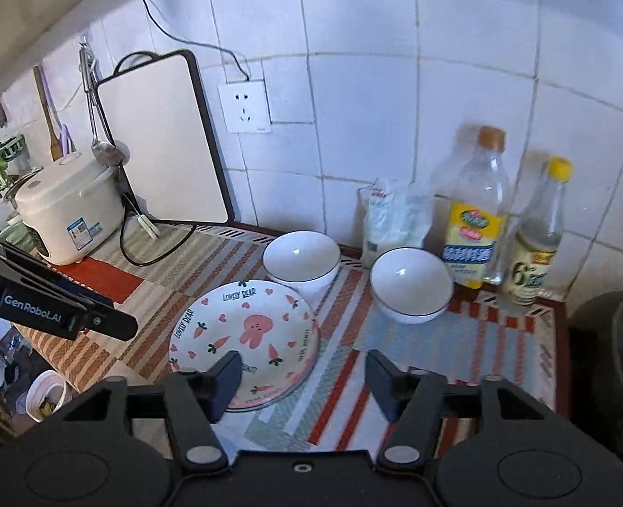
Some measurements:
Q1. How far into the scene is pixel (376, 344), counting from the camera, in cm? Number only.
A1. 44

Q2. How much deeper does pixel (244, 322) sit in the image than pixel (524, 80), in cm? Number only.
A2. 15

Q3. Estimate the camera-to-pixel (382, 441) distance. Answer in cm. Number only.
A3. 33

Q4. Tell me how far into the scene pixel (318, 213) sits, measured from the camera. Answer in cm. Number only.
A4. 60

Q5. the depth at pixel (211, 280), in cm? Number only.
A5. 57

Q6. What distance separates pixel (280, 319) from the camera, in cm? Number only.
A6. 46

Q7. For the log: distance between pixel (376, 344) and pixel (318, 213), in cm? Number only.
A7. 26

